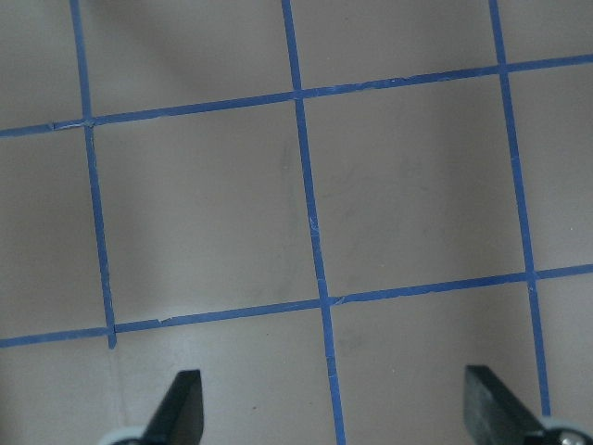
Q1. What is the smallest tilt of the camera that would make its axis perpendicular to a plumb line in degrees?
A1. 90

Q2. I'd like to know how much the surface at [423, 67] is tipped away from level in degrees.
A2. 0

